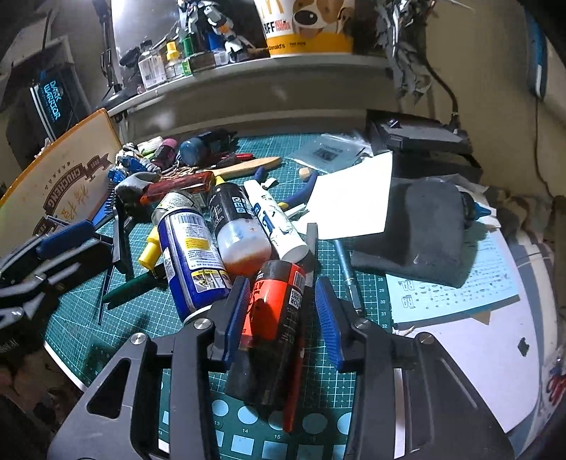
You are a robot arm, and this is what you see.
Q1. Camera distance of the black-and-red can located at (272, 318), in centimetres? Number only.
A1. 12.3

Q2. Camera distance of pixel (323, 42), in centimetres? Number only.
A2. 20.6

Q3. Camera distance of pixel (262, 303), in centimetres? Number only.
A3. 13.0

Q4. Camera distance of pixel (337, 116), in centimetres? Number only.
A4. 36.8

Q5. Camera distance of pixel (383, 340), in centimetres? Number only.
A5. 6.6

